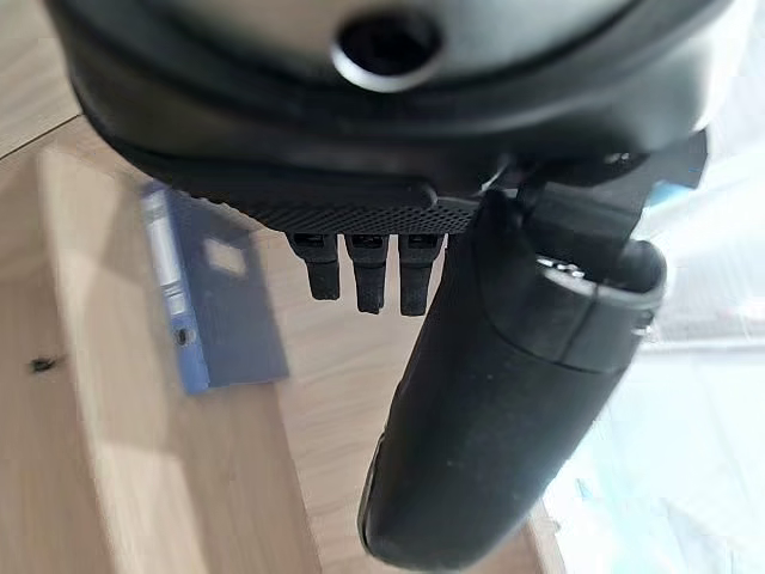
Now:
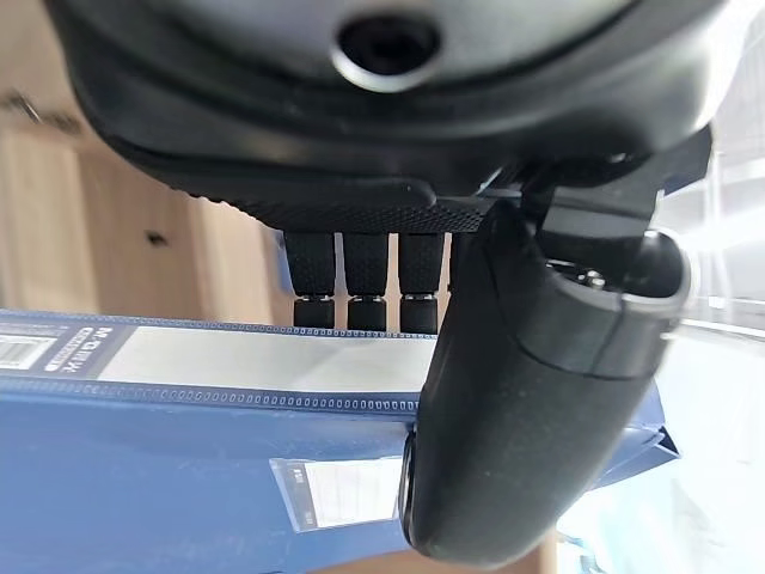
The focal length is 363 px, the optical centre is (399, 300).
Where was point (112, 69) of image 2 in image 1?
on the gripper
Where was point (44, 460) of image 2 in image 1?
out of view
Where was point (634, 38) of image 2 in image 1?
on the gripper
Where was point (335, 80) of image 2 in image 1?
on the gripper
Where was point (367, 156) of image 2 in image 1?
on the gripper
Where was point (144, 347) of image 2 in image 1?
out of view
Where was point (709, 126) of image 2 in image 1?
on the gripper
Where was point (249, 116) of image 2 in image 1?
on the gripper
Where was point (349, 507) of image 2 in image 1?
out of view
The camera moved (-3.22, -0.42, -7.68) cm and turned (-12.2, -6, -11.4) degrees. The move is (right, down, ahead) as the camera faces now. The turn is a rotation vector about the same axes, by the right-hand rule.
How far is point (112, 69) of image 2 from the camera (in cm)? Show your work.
In image 1: it moves with the camera, so can't triangulate
Depth by eye ≈ 4.7 cm
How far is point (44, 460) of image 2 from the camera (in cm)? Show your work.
In image 1: out of view, so can't triangulate
Depth by eye ≈ 12.5 cm
